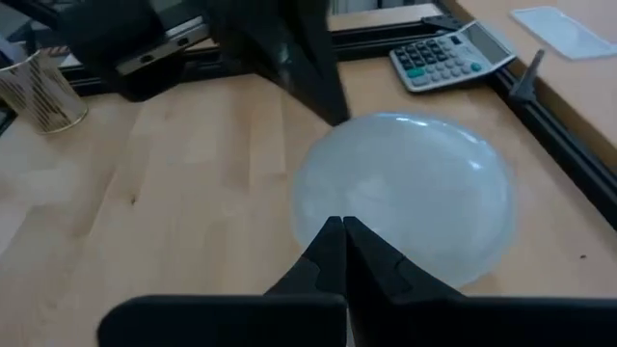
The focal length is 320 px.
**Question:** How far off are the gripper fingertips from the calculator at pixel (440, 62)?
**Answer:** 42.4 cm.

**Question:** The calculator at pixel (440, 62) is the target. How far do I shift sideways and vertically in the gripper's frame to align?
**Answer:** 17.3 cm right and 4.9 cm up.

